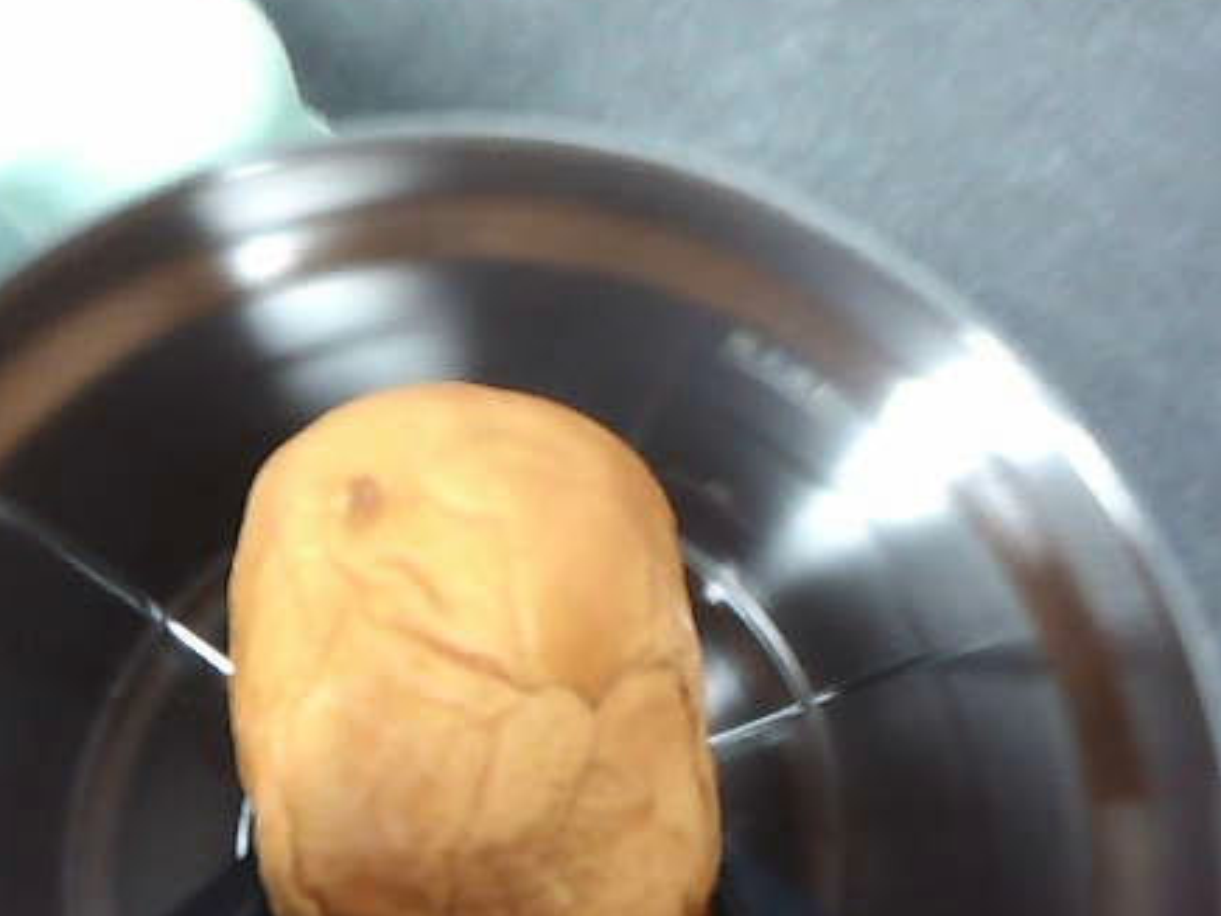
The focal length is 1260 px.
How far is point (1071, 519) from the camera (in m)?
0.136
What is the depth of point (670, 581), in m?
0.123
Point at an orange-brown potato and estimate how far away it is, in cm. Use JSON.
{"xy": [480, 813], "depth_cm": 10.4}
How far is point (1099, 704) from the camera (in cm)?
13.7
